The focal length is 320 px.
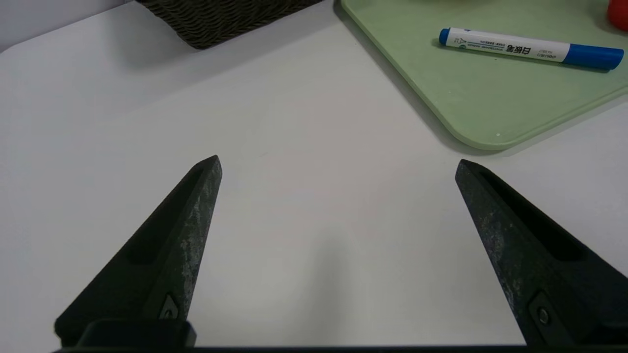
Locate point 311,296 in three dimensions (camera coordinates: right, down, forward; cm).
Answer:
(-0.1, 8.0, 21.4)

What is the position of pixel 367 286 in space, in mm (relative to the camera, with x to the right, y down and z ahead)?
(36, 72, 212)

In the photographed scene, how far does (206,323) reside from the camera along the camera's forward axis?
0.215 metres

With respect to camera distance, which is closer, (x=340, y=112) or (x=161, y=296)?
(x=161, y=296)

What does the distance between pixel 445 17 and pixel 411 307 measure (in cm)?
29.0

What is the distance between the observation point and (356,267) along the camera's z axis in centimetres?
21.9

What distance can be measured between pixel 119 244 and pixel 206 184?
0.199 meters

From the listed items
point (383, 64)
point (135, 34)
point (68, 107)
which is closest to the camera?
point (383, 64)

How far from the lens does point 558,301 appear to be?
0.231 ft

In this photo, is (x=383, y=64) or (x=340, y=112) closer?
(x=340, y=112)

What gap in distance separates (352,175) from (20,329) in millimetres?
273

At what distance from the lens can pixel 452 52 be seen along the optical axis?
30.1 cm

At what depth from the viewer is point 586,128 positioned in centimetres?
24.5

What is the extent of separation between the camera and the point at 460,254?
21.3cm

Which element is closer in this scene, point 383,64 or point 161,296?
point 161,296

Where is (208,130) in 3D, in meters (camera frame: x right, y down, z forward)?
(-0.100, -0.046, 0.301)

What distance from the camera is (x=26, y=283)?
0.820ft

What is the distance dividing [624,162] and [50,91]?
1.838 feet

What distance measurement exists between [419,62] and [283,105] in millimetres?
136

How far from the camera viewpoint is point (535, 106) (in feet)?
0.849

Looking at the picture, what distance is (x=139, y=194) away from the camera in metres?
0.276

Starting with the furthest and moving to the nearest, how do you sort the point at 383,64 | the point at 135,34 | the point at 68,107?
the point at 135,34
the point at 68,107
the point at 383,64

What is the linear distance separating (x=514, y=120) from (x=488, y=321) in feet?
0.523
